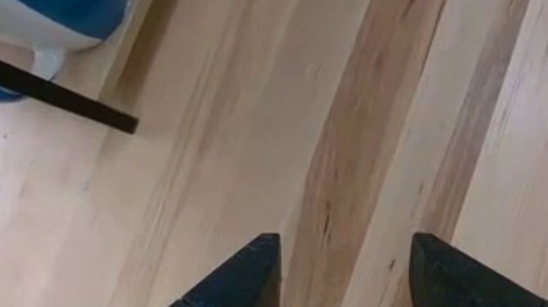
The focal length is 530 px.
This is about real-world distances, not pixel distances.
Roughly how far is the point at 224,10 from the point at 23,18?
0.133 m

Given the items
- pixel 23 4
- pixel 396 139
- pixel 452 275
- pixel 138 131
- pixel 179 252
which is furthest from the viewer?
pixel 138 131

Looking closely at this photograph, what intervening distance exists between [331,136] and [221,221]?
0.082m

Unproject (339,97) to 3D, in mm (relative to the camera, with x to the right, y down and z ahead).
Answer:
(39, -33, 312)

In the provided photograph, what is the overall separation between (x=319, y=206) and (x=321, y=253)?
2.7 centimetres

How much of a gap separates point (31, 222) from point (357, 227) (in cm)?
21.1

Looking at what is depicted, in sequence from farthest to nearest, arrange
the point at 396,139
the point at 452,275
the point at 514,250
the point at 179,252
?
the point at 179,252, the point at 396,139, the point at 514,250, the point at 452,275

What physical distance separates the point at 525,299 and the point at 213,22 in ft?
0.989

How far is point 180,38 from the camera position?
35.0 cm

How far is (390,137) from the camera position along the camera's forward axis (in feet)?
0.980

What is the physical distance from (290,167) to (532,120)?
13.7 cm

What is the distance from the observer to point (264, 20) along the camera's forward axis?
336mm

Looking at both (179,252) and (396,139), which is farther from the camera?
(179,252)

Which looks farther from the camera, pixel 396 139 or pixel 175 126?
pixel 175 126

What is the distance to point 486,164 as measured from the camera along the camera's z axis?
281 millimetres

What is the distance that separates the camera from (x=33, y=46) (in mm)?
270

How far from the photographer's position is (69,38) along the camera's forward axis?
27.7 centimetres

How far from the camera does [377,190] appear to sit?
0.294 metres

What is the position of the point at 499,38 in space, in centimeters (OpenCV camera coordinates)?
(12.8, -6.5, 29.3)

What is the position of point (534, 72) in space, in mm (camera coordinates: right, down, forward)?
(144, -45, 284)

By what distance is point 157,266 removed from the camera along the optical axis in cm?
32.1

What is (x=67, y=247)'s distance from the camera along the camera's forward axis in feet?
1.116

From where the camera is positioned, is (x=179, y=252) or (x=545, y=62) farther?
(x=179, y=252)
